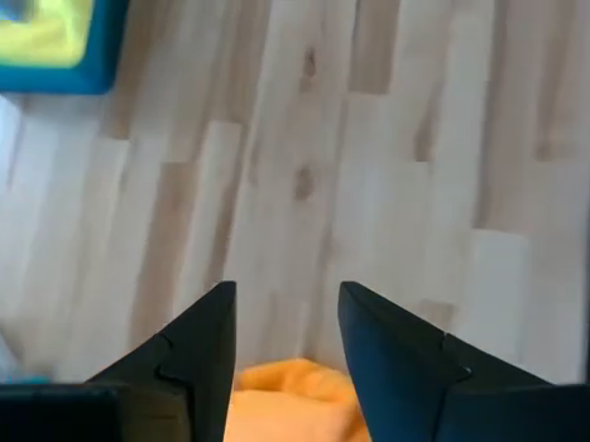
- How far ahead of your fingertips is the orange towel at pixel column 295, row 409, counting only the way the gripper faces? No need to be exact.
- The orange towel at pixel column 295, row 409 lies ahead of the gripper tips, along the gripper axis, by 15 cm.
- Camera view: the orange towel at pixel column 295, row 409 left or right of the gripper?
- Relative to my fingers, the orange towel at pixel column 295, row 409 is on my right.
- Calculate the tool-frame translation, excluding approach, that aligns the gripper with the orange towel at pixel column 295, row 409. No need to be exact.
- In the gripper's frame, pointing the fingers straight at the orange towel at pixel column 295, row 409 calls for a shift of 2 cm right and 18 cm down.
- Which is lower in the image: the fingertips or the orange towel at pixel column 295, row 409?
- The orange towel at pixel column 295, row 409 is lower in the image.
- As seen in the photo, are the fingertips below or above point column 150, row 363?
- In the photo, the fingertips are above point column 150, row 363.
